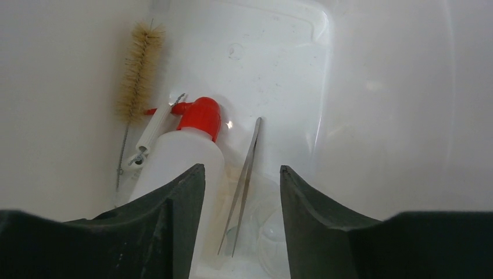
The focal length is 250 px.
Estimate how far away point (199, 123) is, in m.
0.200
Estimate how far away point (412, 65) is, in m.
0.255
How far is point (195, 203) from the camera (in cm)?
12.1
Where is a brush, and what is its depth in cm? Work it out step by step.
Location: (147, 37)
Endpoints: (117, 101), (147, 108)
Apparent size = sqrt((147 - 117)**2 + (108 - 101)**2) = 31 px
True size ~ 2.6 cm
Distance = focal length * true size / apparent size = 250 * 2.6 / 31 = 21.0 cm
